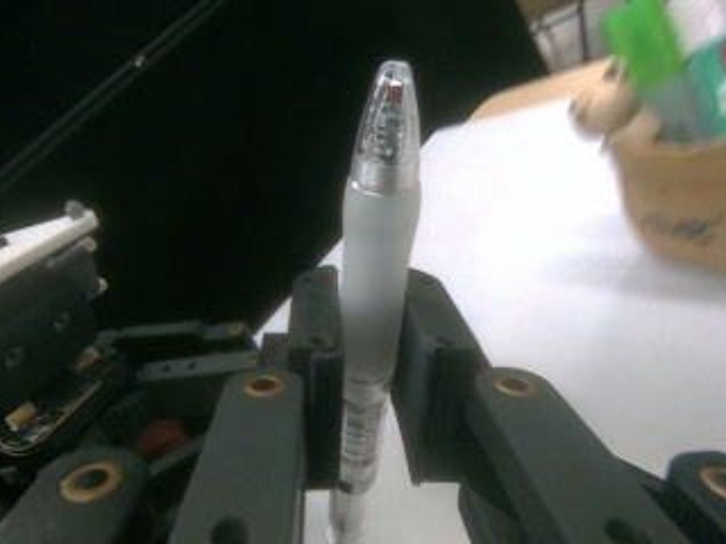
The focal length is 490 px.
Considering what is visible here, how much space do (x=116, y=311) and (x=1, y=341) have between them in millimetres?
1035

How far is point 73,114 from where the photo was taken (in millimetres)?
1015

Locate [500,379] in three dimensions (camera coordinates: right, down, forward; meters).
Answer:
(0.020, 0.016, 0.073)

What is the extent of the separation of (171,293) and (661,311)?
3.474 feet

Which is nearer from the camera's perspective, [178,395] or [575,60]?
[178,395]

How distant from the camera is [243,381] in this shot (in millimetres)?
68

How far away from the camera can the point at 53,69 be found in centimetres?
100.1

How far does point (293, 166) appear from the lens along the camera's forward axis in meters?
1.260

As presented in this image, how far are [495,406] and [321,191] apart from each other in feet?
4.151

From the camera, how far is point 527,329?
0.966 feet

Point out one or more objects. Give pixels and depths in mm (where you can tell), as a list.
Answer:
- clear frosted pen [382, 227]
- pouch [724, 193]: 209 mm

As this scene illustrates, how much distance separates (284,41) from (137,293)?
2.335ft

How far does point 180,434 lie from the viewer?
0.652ft

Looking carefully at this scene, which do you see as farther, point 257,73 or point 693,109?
point 257,73

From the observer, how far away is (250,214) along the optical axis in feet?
3.975

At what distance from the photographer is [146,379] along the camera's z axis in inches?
6.60

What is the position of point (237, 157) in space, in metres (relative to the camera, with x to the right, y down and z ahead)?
(-0.309, -0.280, 1.182)

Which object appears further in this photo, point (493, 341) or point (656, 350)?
point (493, 341)
